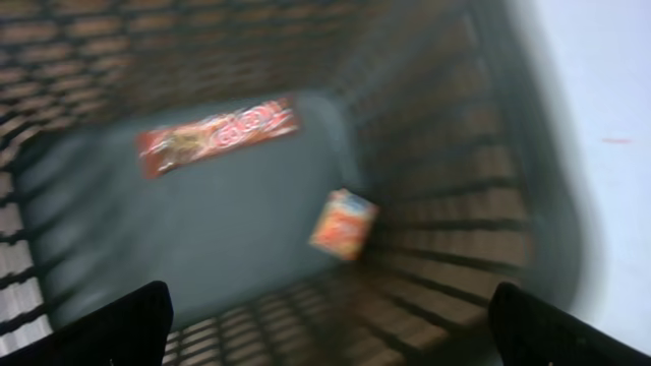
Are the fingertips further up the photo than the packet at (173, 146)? No.
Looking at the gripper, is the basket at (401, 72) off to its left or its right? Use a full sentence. The side of the gripper that the basket is on is the right.
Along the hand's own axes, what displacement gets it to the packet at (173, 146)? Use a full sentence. The fingertips will meet the packet at (173, 146) after a gripper-frame move of 6.6 inches left, 2.0 inches down and 10.5 inches forward.
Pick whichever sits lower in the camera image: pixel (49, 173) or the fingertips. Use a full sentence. In the camera image, the fingertips appear lower than pixel (49, 173).
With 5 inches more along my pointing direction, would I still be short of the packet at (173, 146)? Yes
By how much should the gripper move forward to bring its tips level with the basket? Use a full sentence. The axial distance from the jaws to the basket is 10.8 inches.
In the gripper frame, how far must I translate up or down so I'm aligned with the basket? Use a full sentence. On the wrist cam picture, the basket is away from where the fingers aim, vertically, by 1.1 inches up.
